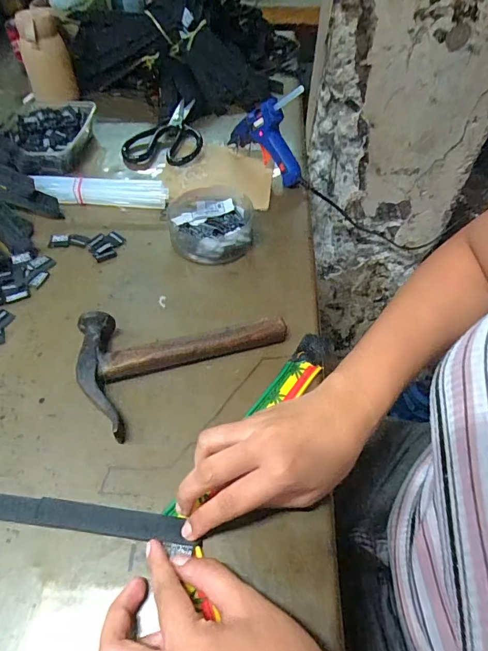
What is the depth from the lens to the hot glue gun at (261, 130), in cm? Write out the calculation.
Edge pixels: (294, 88), (294, 187)
Real span parallel to the image plane ≈ 13.4 cm
Span in the image = 187 - 88 = 99 px
Focal length ≈ 400 px
Depth = focal length * real span / span in the image = 400 * 13.4 / 99 = 54.1 cm
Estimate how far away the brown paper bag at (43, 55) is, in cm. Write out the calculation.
Edge pixels: (30, 7), (61, 104)
Real span parallel to the image plane ≈ 18.2 cm
Span in the image = sqrt((61 - 30)^2 + (104 - 7)^2) = 102 px
Depth = focal length * real span / span in the image = 400 * 18.2 / 102 = 71.4 cm
